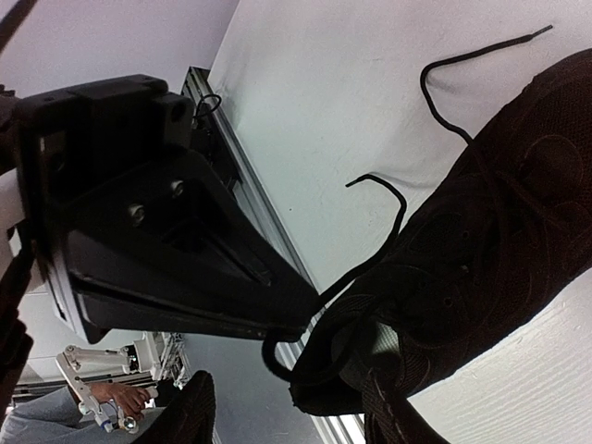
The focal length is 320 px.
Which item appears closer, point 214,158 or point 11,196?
point 11,196

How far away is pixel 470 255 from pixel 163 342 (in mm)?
993

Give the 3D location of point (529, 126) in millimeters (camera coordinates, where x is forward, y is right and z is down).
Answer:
(111, 108, -43)

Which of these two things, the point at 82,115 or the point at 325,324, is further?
the point at 325,324

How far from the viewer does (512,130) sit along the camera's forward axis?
0.394 ft

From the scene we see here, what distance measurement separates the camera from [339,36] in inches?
11.20

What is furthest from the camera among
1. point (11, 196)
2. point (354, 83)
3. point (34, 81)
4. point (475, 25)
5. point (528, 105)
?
point (34, 81)

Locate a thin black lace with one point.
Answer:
(402,205)

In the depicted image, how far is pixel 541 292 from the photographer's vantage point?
0.353 feet

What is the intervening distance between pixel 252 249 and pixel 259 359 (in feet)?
1.19

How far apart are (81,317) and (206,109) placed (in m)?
0.47

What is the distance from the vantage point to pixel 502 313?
115mm

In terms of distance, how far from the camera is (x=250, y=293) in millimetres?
93

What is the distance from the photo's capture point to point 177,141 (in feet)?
0.37

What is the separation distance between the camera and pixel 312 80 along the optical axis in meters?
0.32

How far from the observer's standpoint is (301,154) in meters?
0.34

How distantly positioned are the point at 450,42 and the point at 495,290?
0.18m

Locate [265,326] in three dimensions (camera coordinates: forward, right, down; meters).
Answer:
(0.093, -0.007, 0.031)

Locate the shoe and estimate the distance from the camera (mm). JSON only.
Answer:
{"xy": [490, 259], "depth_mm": 115}
